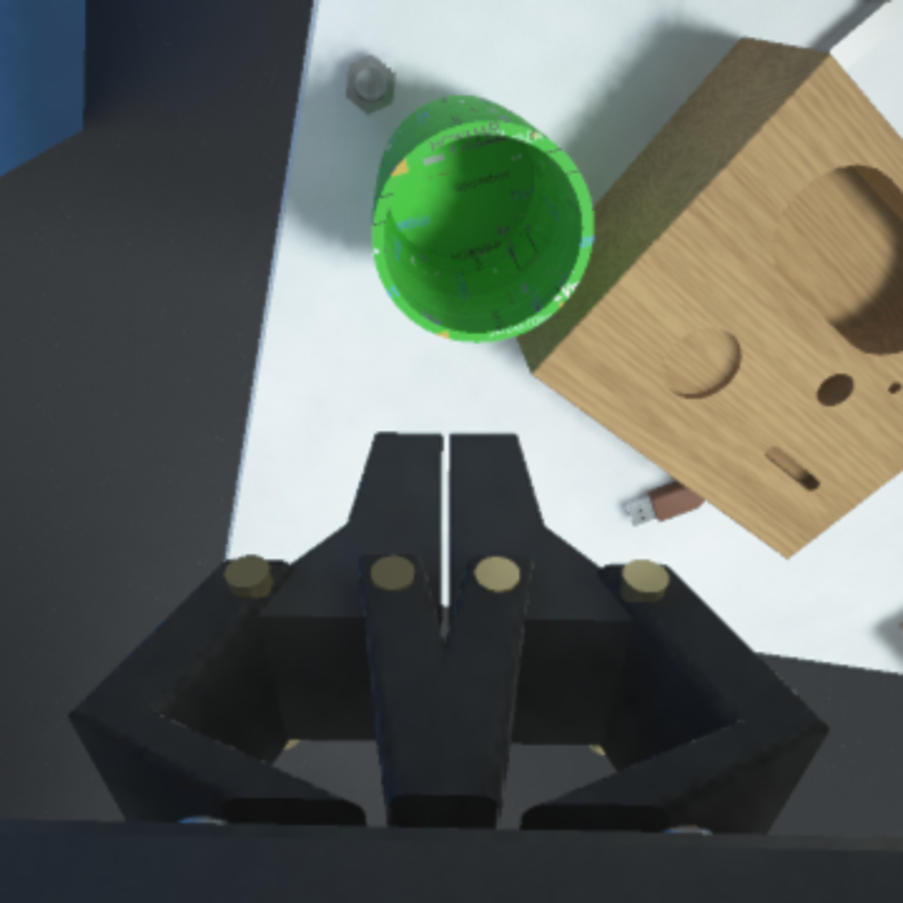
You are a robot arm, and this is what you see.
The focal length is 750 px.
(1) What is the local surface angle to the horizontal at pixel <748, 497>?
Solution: About 0°
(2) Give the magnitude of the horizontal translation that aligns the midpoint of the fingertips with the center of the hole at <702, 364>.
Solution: About 0.116 meters
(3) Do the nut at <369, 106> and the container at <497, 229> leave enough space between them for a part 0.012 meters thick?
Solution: No
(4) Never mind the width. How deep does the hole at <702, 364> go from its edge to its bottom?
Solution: About 0.004 meters
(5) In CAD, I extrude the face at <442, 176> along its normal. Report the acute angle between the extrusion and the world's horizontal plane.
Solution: About 90°
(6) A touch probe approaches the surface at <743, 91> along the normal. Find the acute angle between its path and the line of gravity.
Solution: About 90°
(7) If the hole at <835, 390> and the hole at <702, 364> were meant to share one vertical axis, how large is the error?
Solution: About 0.053 meters
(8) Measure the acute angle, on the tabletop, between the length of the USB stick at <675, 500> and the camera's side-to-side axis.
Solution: About 23°
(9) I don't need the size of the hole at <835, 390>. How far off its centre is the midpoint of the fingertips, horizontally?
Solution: About 0.168 meters
